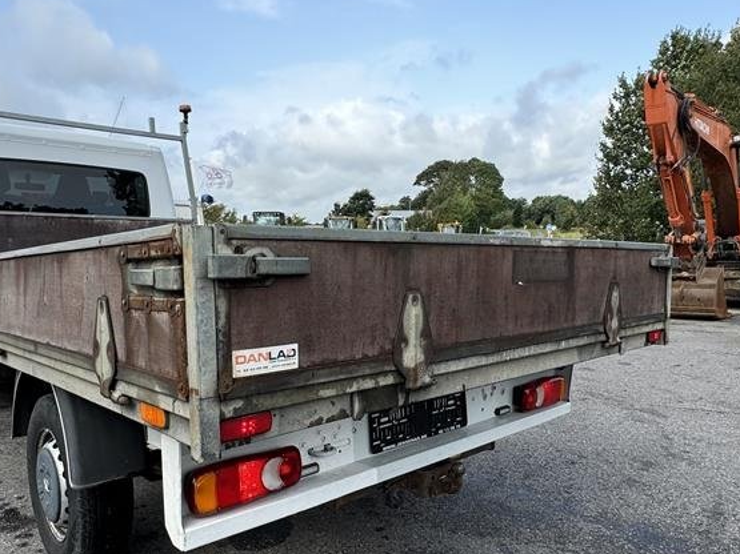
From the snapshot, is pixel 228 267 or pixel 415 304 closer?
pixel 228 267

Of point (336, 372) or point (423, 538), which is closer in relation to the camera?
point (336, 372)

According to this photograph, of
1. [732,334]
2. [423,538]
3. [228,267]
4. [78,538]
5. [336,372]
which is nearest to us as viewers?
[228,267]

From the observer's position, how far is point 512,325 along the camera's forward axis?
2591 millimetres

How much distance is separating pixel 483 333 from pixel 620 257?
1.21 meters

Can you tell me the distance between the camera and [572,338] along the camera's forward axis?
9.63ft

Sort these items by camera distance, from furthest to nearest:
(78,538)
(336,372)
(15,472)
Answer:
(15,472) → (78,538) → (336,372)

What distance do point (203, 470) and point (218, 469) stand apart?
0.05 metres

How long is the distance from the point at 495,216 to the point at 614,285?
240 feet

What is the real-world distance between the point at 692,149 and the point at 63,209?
11877 millimetres

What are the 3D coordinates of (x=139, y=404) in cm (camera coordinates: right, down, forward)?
(-73, 41, 183)

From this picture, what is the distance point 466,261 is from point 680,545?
79.1 inches

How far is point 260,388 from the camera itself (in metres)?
1.75

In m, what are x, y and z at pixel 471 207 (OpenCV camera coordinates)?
(11.69, -7.87, 72.63)

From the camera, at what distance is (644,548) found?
303 centimetres

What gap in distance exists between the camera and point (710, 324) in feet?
39.0

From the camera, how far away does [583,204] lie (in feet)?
94.7

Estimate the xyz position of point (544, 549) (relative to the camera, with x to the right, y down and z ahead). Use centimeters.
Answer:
(88, 139, 299)

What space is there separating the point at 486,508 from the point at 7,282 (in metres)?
2.78

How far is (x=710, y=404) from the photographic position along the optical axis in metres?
5.85

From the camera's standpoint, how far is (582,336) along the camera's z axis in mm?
2996

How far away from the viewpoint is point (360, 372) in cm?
201

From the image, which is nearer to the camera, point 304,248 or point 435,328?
point 304,248
